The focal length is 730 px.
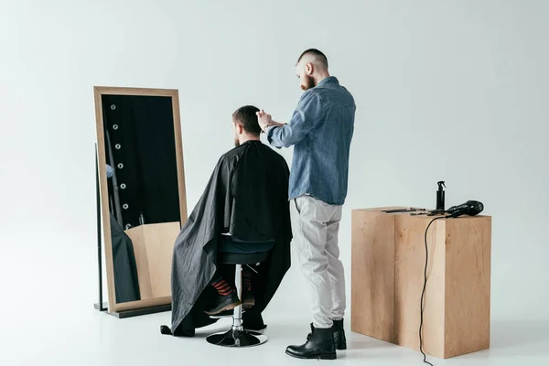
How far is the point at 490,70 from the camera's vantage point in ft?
21.7

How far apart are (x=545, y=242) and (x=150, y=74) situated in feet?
12.4

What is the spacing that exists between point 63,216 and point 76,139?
71 centimetres

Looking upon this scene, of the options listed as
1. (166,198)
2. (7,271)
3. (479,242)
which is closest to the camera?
(479,242)

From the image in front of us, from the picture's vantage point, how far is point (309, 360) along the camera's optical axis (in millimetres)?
3750

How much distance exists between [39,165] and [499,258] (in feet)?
13.4

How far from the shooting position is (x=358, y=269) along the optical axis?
4.25 metres

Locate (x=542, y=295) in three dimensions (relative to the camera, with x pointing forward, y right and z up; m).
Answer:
(5.17, 1.89, -0.79)

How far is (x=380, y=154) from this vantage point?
6543 millimetres

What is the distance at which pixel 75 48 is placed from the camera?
6.53 metres

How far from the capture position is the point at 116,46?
21.6 ft

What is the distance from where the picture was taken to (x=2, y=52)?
21.2 feet

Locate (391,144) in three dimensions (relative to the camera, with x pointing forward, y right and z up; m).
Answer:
(6.56, 1.05, 0.35)

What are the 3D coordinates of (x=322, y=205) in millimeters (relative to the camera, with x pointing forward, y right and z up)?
(3771, 248, -116)

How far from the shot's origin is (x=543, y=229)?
6406 mm

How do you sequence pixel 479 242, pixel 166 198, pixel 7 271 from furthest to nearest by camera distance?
1. pixel 7 271
2. pixel 166 198
3. pixel 479 242

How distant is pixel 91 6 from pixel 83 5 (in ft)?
0.21

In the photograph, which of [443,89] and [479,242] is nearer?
[479,242]

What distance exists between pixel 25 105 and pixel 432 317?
433 centimetres

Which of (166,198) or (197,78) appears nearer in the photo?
(166,198)

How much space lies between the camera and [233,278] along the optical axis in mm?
4297

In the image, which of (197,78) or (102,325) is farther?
(197,78)

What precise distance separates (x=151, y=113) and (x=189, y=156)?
165 centimetres
